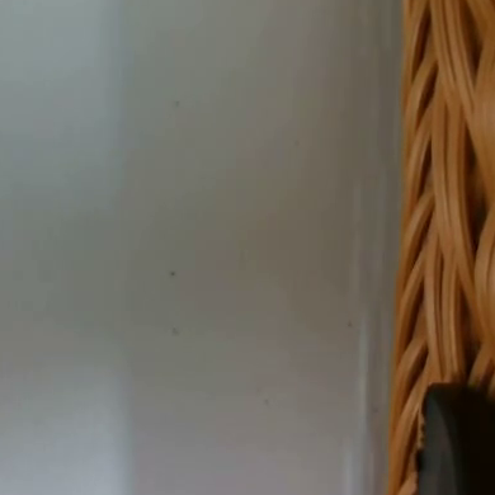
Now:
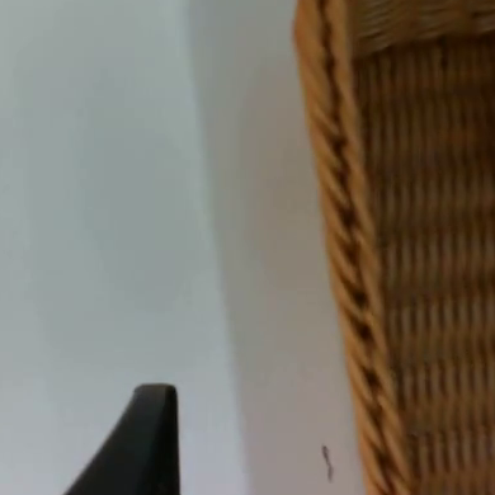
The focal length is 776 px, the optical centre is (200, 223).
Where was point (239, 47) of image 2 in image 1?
out of view
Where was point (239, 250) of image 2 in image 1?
[159, 139]
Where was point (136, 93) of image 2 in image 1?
out of view
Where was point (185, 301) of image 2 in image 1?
[30, 236]
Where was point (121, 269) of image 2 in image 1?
out of view
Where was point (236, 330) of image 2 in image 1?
[130, 306]
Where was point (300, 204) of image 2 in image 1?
[291, 61]
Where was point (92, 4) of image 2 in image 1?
out of view
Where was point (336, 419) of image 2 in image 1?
[288, 479]
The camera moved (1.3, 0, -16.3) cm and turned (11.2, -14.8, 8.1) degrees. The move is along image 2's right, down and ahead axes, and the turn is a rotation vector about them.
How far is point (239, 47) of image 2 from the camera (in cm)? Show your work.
In image 1: out of view, so can't triangulate
Depth by eye ≈ 30.9 cm
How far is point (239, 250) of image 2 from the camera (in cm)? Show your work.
In image 1: (159, 139)
Lens distortion: small
Corrected for the turn = (159, 139) rotated by (-11.2, 14.8, -8.1) degrees = (361, 284)
Disparity in x = 361 - 239 = 122 px
Pixels from centre = 361 - 200 = 161 px
Depth = (focal length * move right - pixels from centre * move ahead) / disparity = (776 * 1.3 - 161 * (-16.3)) / 122 = (1008.8 - (-2624.3)) / 122 = 3633.1 / 122 = 29.8 cm
